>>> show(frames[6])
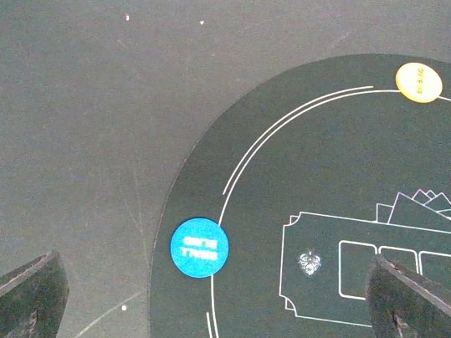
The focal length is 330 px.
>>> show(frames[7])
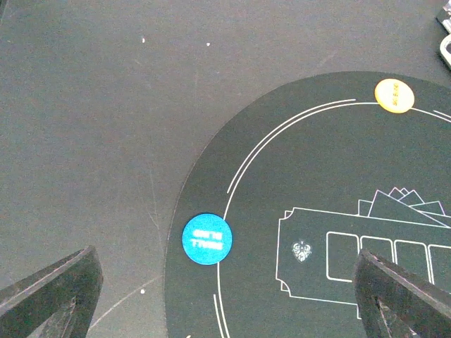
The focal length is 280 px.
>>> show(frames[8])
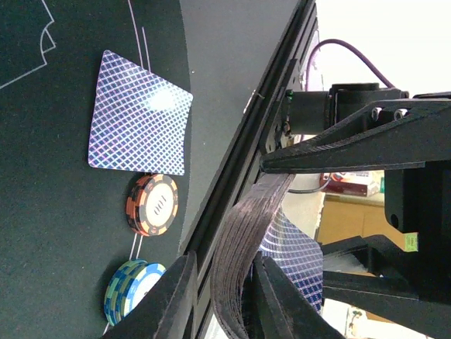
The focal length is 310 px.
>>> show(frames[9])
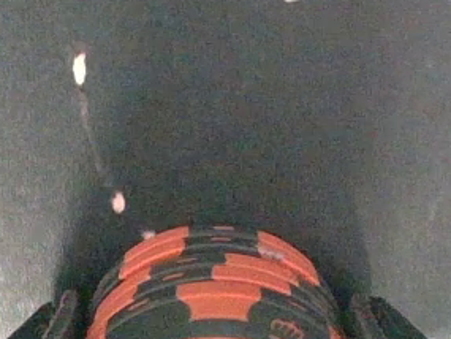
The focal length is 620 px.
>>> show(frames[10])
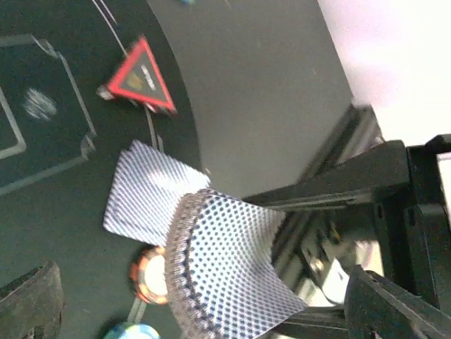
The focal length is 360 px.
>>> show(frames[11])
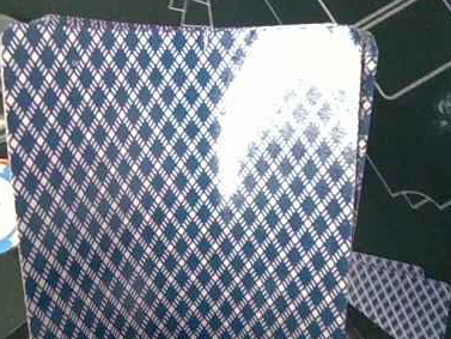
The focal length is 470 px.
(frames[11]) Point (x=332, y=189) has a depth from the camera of 3 inches.
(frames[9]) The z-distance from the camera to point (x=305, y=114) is 3 inches.
